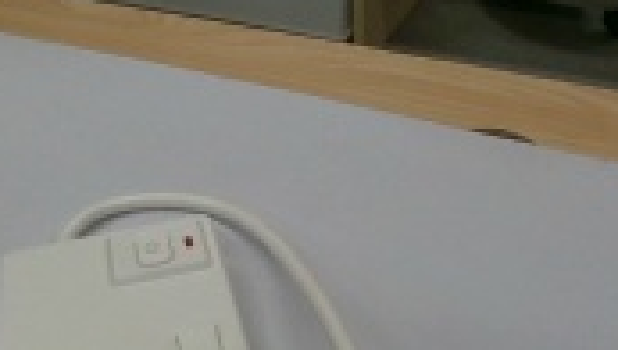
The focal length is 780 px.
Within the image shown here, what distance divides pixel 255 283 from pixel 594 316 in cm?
12.8

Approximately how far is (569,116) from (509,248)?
5.61 inches

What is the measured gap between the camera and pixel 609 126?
433 mm

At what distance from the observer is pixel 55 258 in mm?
291

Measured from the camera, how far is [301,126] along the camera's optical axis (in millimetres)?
405

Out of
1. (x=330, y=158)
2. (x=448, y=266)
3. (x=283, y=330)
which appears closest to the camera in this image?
(x=283, y=330)

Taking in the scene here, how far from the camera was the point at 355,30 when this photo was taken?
1.636 m

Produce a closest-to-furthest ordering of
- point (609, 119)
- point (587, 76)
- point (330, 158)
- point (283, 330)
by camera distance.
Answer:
point (283, 330) → point (330, 158) → point (609, 119) → point (587, 76)

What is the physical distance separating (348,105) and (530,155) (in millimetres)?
95

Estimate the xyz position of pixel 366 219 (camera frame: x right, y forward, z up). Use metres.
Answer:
(0.024, 0.344, -0.020)

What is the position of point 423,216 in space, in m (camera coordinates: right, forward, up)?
(0.049, 0.346, -0.018)

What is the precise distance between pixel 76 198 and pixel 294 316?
0.129 metres

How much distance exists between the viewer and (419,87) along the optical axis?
472mm

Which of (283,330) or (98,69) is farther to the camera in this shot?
(98,69)

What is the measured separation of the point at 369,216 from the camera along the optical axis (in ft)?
1.137

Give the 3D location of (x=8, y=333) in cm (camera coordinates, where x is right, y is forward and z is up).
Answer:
(-10.6, 26.1, -5.6)

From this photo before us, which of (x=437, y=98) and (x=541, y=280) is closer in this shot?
(x=541, y=280)

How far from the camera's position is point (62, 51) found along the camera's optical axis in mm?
482

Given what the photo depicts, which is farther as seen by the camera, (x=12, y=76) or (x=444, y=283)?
(x=12, y=76)

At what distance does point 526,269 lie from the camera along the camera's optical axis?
1.042 feet

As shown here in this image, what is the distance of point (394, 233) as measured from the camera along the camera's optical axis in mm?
336

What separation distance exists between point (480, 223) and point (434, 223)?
0.063 ft

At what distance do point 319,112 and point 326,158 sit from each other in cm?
4.2
